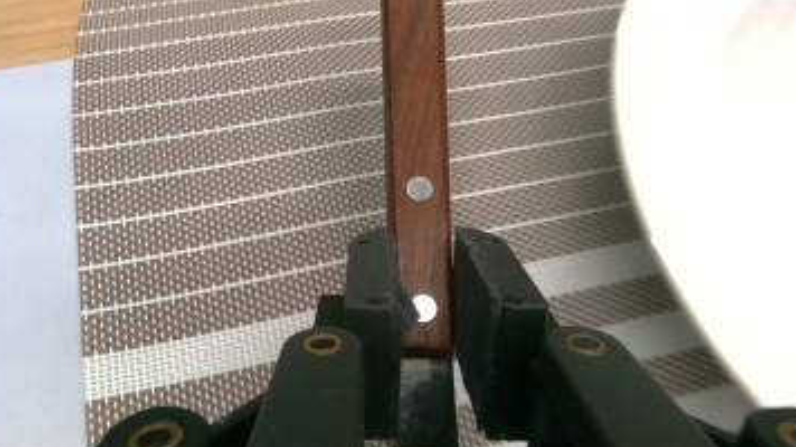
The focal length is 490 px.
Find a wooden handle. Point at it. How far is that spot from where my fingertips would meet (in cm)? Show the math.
Where the fingertips would meet: at (416, 272), depth ≈ 11.2 cm
Wooden handle: at (414, 45), depth ≈ 11.1 cm
Ahead = object depth - fingertip depth = 11.1 - 11.2 = -0.1 cm
Right of the fingertips ≈ 0.0 cm
Down from the fingertips ≈ -5.2 cm
Straight-line distance = √(ahead² + right² + down²) = √((-0.1)² + 0.0² + (-5.2)²) = 5.2 cm
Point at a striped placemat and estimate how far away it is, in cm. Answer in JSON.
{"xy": [229, 101], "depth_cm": 15.7}
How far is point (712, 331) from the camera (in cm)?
10.0
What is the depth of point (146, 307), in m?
0.133
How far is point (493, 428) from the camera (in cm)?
8.2
